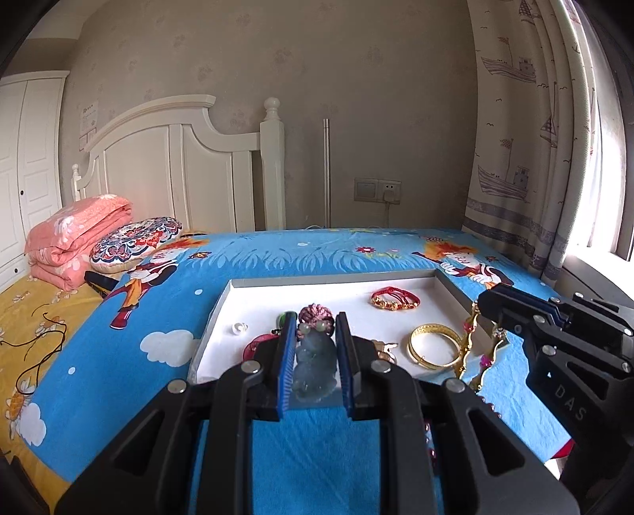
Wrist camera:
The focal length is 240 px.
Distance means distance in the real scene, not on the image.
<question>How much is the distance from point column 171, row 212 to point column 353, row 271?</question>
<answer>95.3 cm</answer>
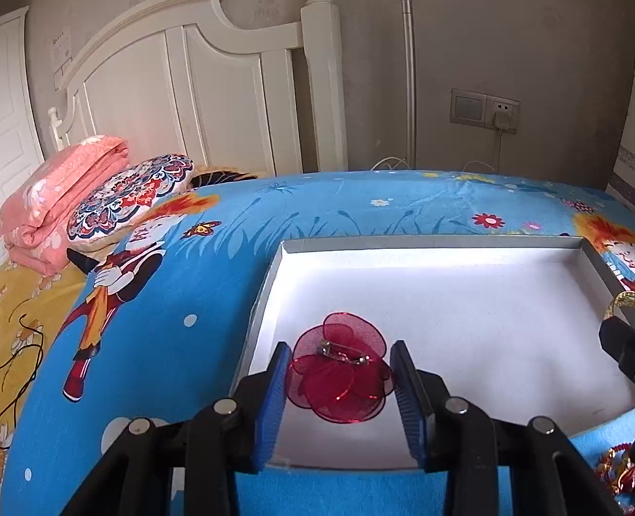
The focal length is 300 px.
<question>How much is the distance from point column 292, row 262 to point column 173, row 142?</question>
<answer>87.4 cm</answer>
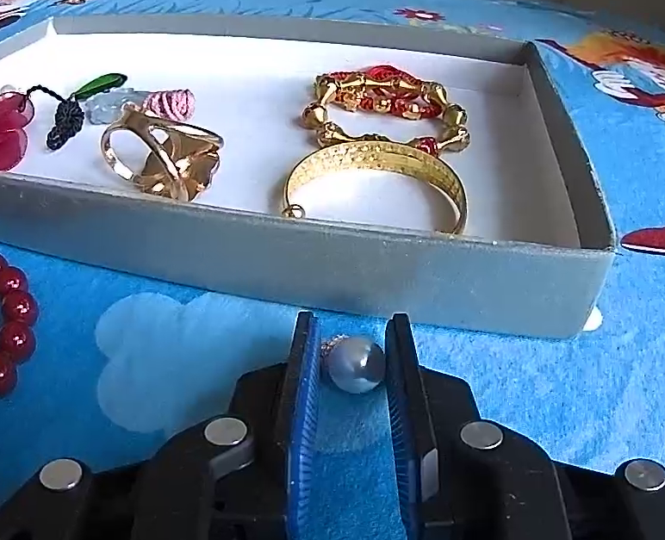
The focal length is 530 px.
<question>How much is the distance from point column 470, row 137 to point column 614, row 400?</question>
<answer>13.5 cm</answer>
